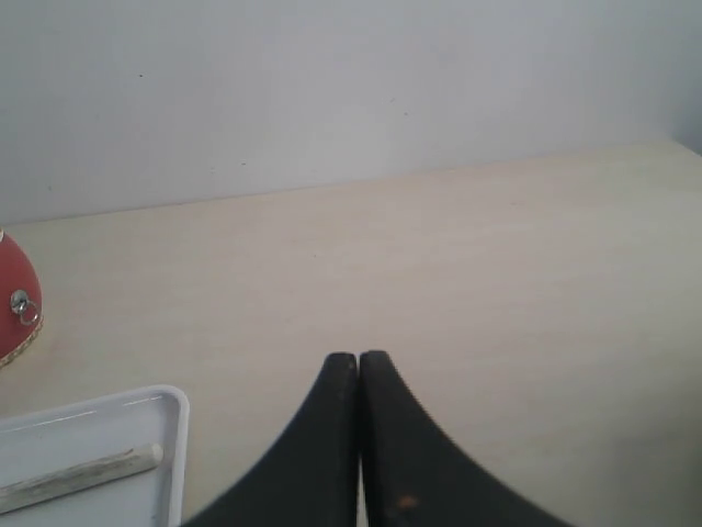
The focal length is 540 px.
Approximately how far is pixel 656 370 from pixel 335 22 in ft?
1.503

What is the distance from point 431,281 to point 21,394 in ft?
1.120

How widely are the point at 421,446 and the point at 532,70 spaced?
641 mm

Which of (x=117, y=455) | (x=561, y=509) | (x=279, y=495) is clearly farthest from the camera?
(x=117, y=455)

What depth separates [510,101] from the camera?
660 millimetres

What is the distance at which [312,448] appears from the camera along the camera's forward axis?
7.9 centimetres

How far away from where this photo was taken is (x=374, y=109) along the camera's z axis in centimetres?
65.2

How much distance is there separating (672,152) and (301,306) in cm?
51.4

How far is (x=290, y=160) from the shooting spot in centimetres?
68.1

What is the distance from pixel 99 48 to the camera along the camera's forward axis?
59.6 centimetres

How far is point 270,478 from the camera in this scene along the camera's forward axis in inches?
2.84

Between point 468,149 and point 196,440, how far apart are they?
485mm

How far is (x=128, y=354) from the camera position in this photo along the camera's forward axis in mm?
444

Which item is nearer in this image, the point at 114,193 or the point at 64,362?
the point at 64,362

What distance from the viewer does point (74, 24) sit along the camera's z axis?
0.581m

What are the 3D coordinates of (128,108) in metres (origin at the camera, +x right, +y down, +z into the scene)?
(-0.256, -0.156, 0.632)

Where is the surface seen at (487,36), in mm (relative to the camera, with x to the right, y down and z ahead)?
(156, -233, 617)

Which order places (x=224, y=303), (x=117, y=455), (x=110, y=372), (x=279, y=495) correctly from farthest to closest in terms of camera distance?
1. (x=224, y=303)
2. (x=110, y=372)
3. (x=117, y=455)
4. (x=279, y=495)

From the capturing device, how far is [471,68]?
2.081ft

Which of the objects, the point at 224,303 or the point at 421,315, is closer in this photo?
the point at 421,315

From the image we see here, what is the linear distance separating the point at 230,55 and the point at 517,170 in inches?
14.45

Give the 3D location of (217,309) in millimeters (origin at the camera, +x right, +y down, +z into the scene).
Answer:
(-118, 59, 484)

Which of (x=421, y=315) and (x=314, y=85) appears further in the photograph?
(x=314, y=85)
